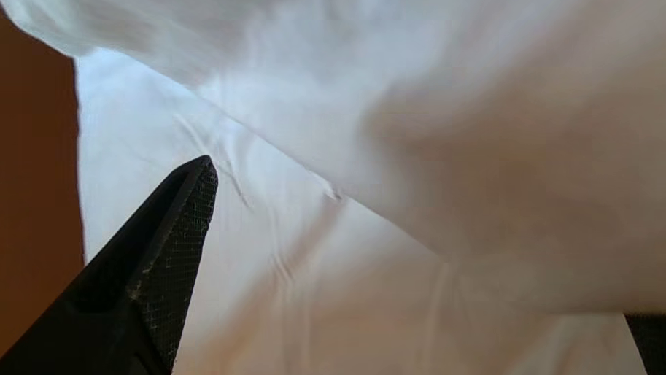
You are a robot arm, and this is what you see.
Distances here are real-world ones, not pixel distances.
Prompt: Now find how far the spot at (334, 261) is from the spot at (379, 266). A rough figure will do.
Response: 3 cm

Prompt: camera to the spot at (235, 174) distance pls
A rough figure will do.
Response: Somewhere near 29 cm.

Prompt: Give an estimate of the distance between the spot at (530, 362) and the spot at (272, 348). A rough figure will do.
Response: It comes to 14 cm.

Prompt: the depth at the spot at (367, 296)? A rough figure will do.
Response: Maybe 23 cm.

